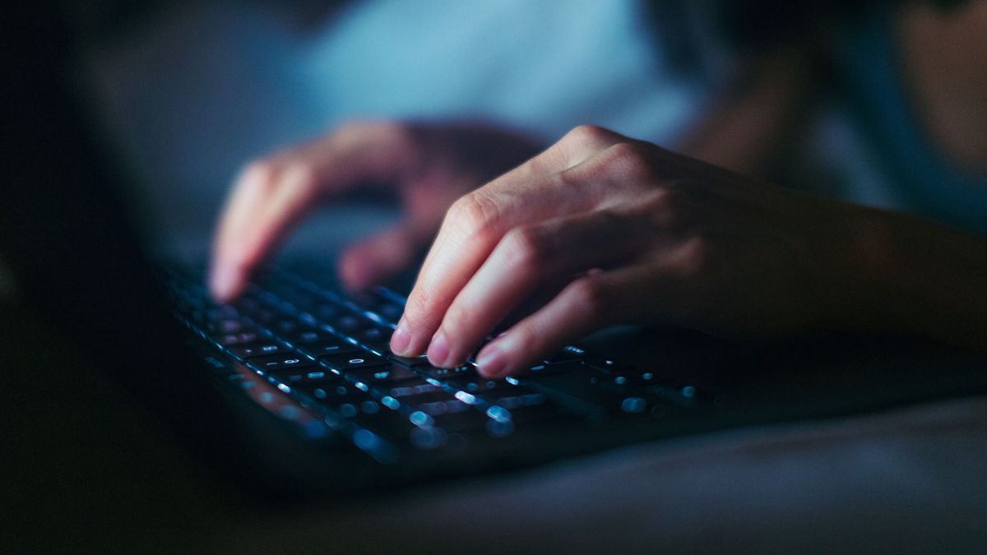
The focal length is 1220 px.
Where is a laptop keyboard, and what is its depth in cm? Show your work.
Pixel: (391, 384)
Edge pixels: (178, 313), (699, 404)
Size in the image = √((699 - 178)² + (404 - 313)²) = 529 px
Actual size ≈ 17.0 cm
Depth = focal length × actual size / size in the image = 1220 × 17.0 / 529 = 39.2 cm
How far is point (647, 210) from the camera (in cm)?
45.4
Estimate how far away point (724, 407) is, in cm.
36.7
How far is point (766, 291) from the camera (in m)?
0.463
